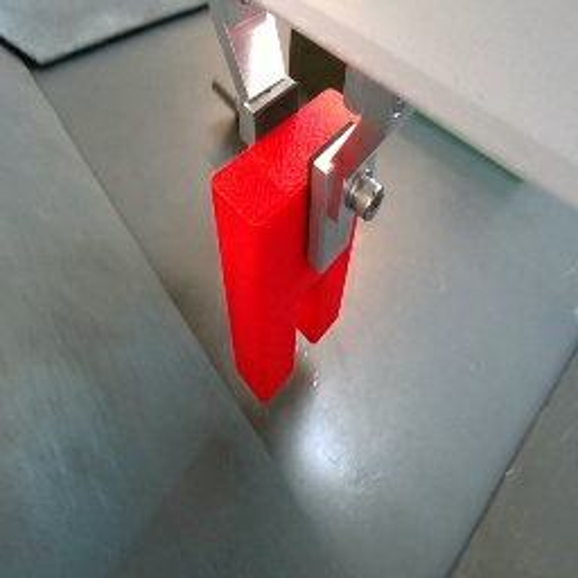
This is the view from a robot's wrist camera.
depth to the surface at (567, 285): 288mm
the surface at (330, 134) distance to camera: 133mm
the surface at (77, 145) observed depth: 332mm
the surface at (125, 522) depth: 128mm
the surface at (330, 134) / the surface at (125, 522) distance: 132mm
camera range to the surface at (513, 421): 232mm
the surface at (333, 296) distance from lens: 198mm
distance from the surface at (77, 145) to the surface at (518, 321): 400mm
